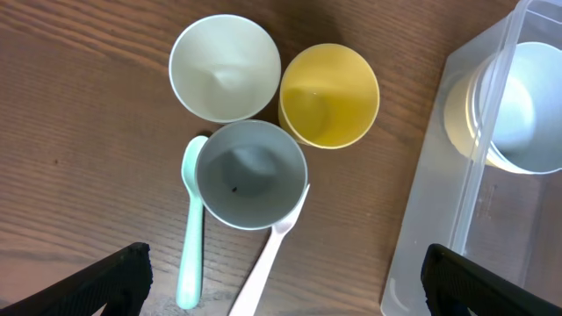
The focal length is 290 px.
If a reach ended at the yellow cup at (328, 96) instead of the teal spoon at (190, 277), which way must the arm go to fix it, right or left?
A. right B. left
B
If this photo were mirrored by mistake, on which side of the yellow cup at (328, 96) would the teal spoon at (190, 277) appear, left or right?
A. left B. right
B
